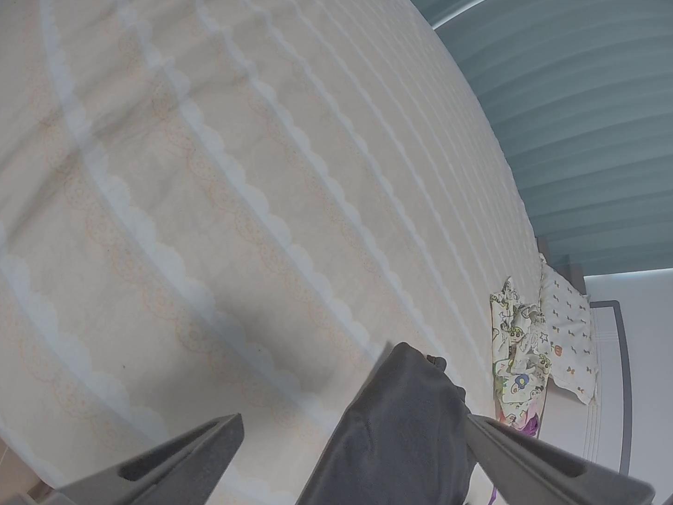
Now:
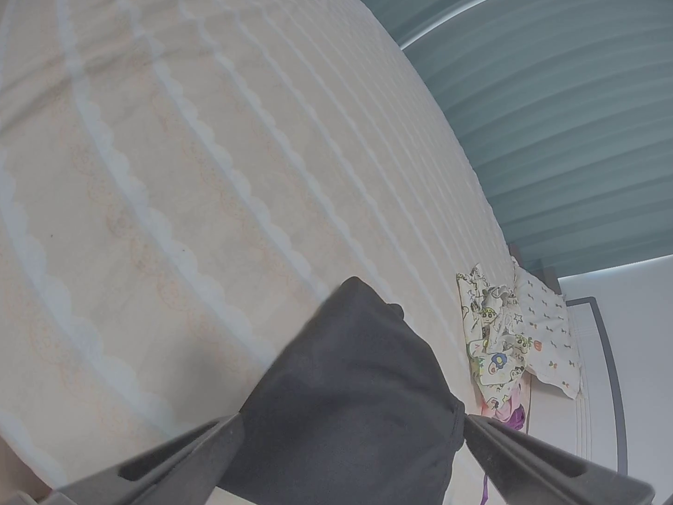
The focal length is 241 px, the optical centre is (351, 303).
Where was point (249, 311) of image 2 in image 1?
[320, 391]
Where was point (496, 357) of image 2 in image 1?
[519, 378]
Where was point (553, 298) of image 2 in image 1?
[578, 300]
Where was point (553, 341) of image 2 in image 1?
[573, 346]
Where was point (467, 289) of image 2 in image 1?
[499, 311]
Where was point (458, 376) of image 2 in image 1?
[483, 396]
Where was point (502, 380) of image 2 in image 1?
[522, 398]
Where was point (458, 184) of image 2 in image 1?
[495, 188]
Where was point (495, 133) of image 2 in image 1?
[531, 124]
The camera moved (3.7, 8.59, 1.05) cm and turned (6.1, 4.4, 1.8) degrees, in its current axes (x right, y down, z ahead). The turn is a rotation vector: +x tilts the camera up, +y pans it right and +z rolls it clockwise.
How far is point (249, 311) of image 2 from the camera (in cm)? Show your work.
In image 1: (320, 391)
Lens distortion: small
With the camera's turn undone = (320, 391) rotated by (-6.1, -4.4, -1.8) degrees = (302, 424)
Parallax in y = 424 - 311 = 113 px
Pixels from centre = 424 - 303 = 121 px
Depth = (focal length × move down - pixels from centre × move ahead) / parallax = (241 × 8.59 - 121 × 1.05) / 113 = (2070.19 - 127.05) / 113 = 1943.14 / 113 = 17.2 cm
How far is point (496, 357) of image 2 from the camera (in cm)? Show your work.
In image 1: (519, 378)
Lens distortion: too large to triangulate
Depth ≈ 42.6 cm
